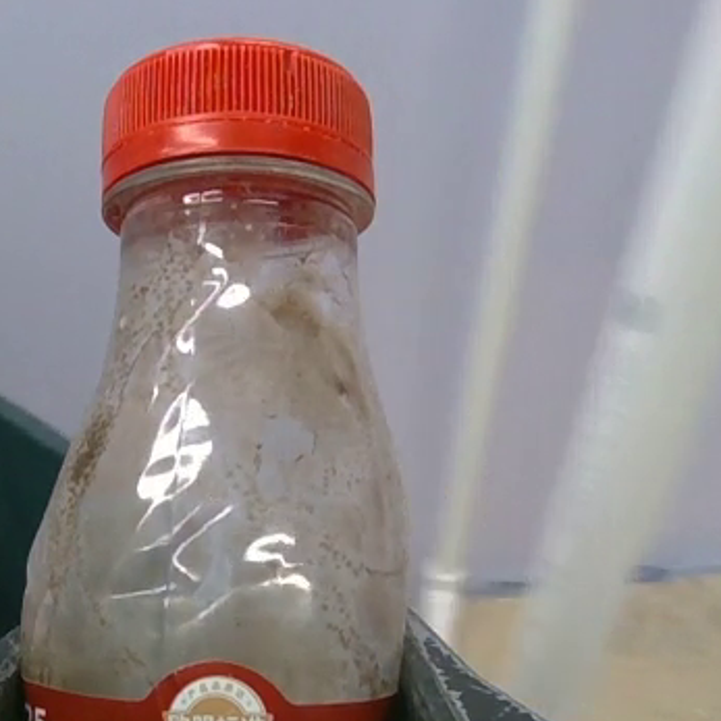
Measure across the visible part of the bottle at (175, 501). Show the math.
True size ≈ 4.5 cm
Opposite edges: (50, 501), (402, 501)
Size in pixels = 402 − 50 = 352 px
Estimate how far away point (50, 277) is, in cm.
61.7
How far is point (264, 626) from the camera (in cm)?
9.7
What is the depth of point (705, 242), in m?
0.17
